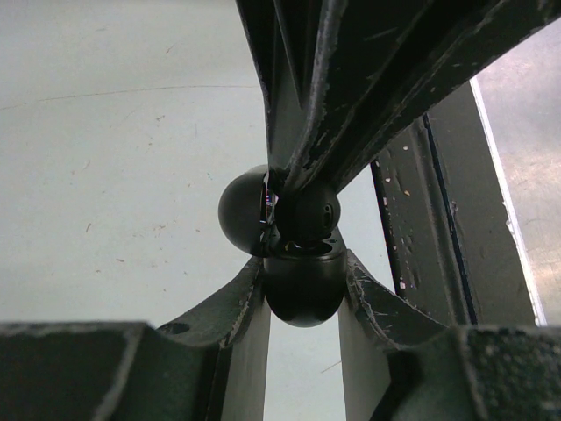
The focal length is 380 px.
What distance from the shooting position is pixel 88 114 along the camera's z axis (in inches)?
13.31

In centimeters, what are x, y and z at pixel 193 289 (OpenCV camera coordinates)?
(-6.8, 6.3, 30.5)

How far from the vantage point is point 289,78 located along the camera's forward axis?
8.9 cm

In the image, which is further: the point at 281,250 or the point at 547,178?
the point at 547,178

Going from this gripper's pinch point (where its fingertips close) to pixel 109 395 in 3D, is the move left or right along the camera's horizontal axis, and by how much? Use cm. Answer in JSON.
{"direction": "left", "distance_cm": 2.6}

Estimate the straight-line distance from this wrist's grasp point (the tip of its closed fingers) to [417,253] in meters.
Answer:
0.208

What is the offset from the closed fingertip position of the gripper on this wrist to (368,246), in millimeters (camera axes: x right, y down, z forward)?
(66, 13, 176)

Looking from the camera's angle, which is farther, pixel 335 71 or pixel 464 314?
pixel 464 314

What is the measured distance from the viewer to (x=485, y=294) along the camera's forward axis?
31.6 cm

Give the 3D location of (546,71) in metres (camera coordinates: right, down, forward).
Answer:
(0.294, -0.154, 0.389)

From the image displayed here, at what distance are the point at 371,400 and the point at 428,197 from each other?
0.304 meters

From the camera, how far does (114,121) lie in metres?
0.338

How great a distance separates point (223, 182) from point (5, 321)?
0.617ft

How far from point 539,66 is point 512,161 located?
129 mm

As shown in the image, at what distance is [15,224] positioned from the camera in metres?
0.309

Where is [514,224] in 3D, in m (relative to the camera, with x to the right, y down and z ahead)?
(0.221, 0.013, 0.338)

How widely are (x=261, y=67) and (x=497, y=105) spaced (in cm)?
36.4

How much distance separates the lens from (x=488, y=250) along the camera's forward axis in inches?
12.87

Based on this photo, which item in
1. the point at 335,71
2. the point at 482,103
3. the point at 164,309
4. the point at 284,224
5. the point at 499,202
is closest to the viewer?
the point at 335,71

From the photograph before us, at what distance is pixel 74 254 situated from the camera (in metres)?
0.305

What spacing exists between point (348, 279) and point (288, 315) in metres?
0.020

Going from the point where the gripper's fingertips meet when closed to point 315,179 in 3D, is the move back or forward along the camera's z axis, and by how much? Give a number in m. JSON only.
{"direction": "back", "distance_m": 0.048}

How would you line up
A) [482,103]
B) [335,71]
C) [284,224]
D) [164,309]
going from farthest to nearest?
1. [482,103]
2. [164,309]
3. [284,224]
4. [335,71]

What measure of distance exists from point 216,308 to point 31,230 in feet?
0.928

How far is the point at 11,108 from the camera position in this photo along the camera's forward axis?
334 mm

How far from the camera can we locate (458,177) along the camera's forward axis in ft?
1.129

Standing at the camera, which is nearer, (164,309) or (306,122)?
(306,122)
